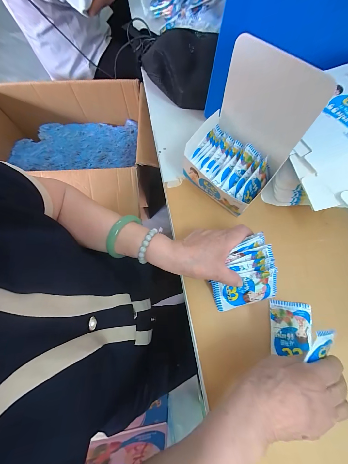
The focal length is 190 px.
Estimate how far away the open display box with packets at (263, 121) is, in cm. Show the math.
Endpoints: (293, 56), (219, 204)
Real span ≈ 25.1 cm
Span in the image = √((293 − 219)² + (204 − 56)²) = 165 px
Distance = focal length × real span ÷ span in the image = 190 × 25.1 ÷ 165 = 28.9 cm
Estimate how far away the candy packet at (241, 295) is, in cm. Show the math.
Endpoints: (213, 297), (276, 281)
Real span ≈ 10.7 cm
Span in the image = √((276 − 213)² + (297 − 281)²) = 65 px
Distance = focal length × real span ÷ span in the image = 190 × 10.7 ÷ 65 = 31.3 cm
